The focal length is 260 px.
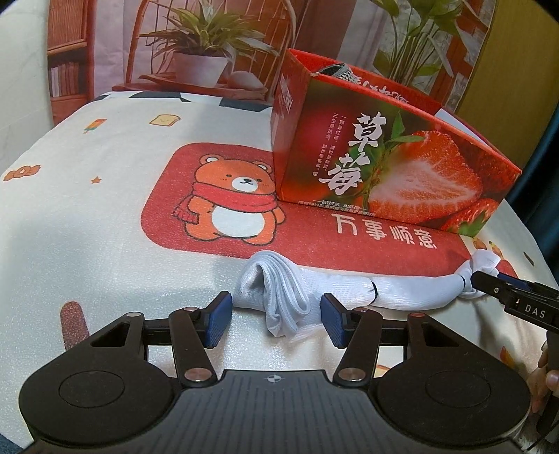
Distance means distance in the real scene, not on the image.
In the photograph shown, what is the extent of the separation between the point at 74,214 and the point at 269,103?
21.78 inches

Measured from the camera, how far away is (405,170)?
22.5 cm

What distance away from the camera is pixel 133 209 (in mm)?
207

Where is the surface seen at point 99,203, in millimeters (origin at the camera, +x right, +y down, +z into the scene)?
(-163, -29, 201)

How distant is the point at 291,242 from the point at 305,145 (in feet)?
0.273

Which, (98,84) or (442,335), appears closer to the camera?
(442,335)

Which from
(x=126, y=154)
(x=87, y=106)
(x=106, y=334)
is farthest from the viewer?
(x=87, y=106)

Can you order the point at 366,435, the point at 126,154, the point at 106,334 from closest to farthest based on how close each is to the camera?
the point at 366,435
the point at 106,334
the point at 126,154

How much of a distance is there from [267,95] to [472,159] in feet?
1.705

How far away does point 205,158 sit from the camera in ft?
0.930

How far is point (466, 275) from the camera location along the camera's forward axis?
21.3cm

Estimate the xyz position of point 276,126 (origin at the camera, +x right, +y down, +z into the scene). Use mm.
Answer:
(1, -140, 318)

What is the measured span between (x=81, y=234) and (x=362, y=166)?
0.254 m

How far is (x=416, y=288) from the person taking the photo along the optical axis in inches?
7.51

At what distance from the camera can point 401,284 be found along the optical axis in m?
0.189

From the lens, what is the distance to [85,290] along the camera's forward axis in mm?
145

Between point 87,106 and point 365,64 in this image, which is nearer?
point 87,106

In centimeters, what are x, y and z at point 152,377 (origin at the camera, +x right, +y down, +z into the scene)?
(-3.1, 3.6, 5.4)

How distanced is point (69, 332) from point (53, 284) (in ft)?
0.143

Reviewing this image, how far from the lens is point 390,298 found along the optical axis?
0.586 feet

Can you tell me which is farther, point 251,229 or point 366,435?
point 251,229

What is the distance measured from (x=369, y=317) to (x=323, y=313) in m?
0.044

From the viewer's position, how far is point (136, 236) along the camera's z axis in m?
0.188
